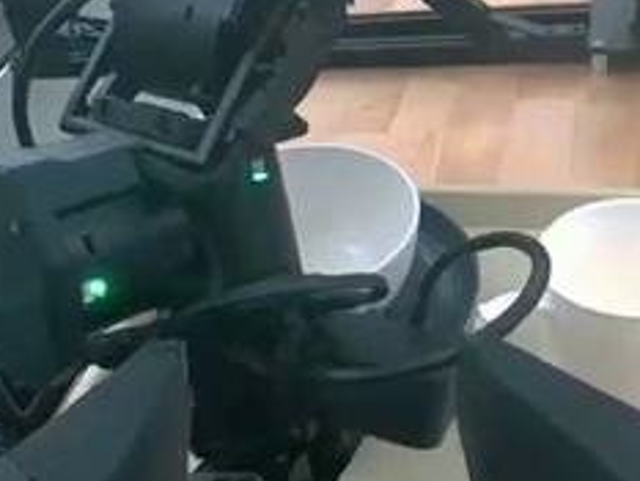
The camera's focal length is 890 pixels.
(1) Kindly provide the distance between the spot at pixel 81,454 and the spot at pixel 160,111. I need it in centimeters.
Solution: roughly 24.3 centimeters
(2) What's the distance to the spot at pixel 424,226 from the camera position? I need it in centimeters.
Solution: roughly 57.9 centimeters
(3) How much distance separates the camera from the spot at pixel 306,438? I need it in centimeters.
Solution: roughly 33.3 centimeters
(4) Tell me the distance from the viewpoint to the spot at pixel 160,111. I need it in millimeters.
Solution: roughly 304 millimeters
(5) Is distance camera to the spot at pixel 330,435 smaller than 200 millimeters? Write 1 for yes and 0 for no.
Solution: 0
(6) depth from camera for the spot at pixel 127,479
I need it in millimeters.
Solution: roughly 73 millimeters
